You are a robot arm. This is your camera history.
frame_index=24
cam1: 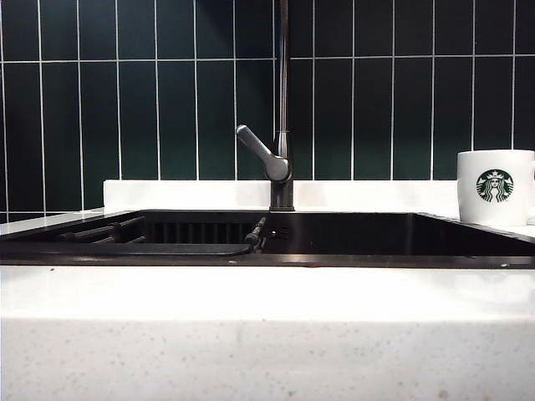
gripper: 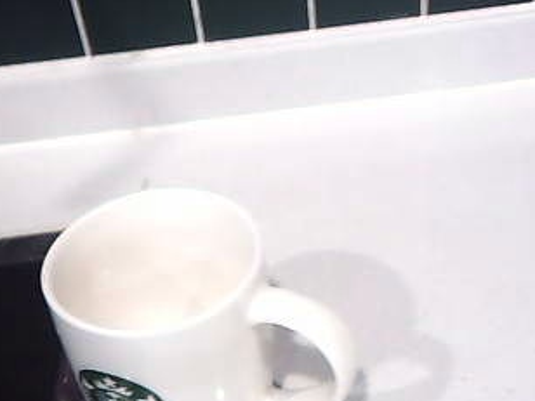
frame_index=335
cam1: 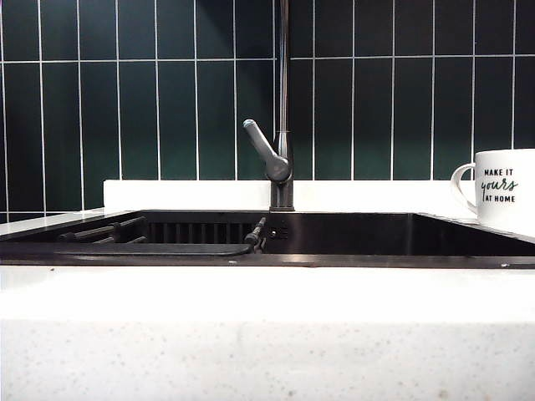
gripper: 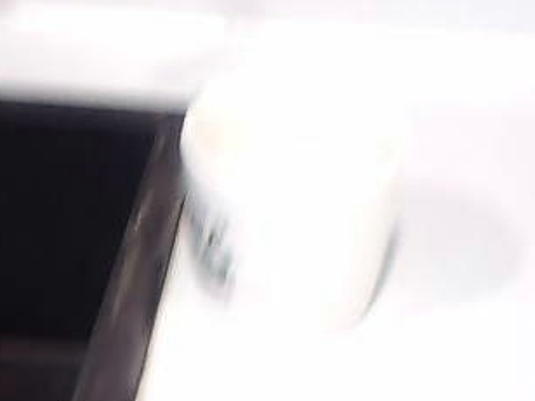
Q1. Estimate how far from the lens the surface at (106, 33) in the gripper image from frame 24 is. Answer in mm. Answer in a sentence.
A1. The surface at (106, 33) in the gripper image from frame 24 sits 534 millimetres from the camera.

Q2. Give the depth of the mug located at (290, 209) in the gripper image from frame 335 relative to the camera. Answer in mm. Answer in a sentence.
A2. Looking through the camera, the mug located at (290, 209) in the gripper image from frame 335 is about 279 millimetres away.

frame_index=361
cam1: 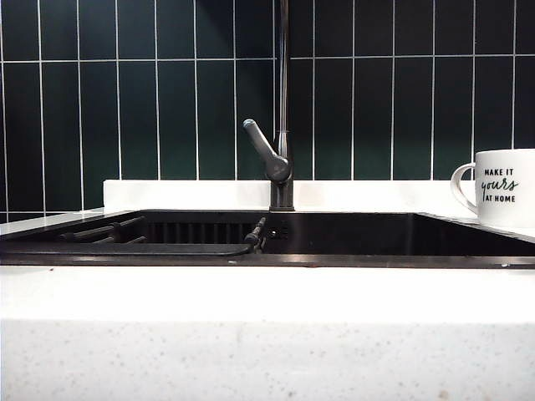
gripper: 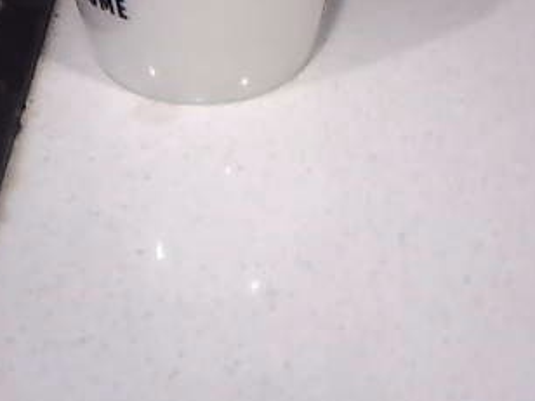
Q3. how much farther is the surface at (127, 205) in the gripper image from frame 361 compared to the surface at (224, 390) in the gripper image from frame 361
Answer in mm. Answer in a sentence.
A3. Relative to the camera, the surface at (127, 205) in the gripper image from frame 361 is deeper than the surface at (224, 390) in the gripper image from frame 361 by 39 millimetres.

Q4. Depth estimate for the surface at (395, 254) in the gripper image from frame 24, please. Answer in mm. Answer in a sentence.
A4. The camera's distance to the surface at (395, 254) in the gripper image from frame 24 comes out to 435 millimetres.

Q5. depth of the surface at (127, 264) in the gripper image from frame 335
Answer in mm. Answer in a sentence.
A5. From where the picture was taken, the surface at (127, 264) in the gripper image from frame 335 is about 360 millimetres away.

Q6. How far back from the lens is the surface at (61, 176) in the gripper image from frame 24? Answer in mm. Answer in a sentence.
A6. The surface at (61, 176) in the gripper image from frame 24 appears at a camera distance of 527 millimetres.

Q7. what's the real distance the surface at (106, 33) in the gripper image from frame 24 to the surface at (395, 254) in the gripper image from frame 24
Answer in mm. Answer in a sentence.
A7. Measured point to point, the surface at (106, 33) in the gripper image from frame 24 and the surface at (395, 254) in the gripper image from frame 24 are 249 millimetres apart.

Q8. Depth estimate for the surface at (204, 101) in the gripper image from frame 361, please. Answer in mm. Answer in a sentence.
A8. The surface at (204, 101) in the gripper image from frame 361 is at a depth of 248 millimetres.

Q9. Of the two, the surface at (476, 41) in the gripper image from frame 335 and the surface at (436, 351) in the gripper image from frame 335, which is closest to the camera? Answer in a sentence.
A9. The surface at (476, 41) in the gripper image from frame 335 and the surface at (436, 351) in the gripper image from frame 335 differ in depth, and the closer of them is the surface at (436, 351) in the gripper image from frame 335.

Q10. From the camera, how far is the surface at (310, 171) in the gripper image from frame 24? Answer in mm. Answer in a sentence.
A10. In camera coordinates, the surface at (310, 171) in the gripper image from frame 24 has a depth of 504 millimetres.

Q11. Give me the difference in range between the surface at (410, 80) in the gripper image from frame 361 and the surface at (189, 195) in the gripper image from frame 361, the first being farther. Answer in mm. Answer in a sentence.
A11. Subtracting the depth of the surface at (189, 195) in the gripper image from frame 361 from that of the surface at (410, 80) in the gripper image from frame 361 gives 38 millimetres.

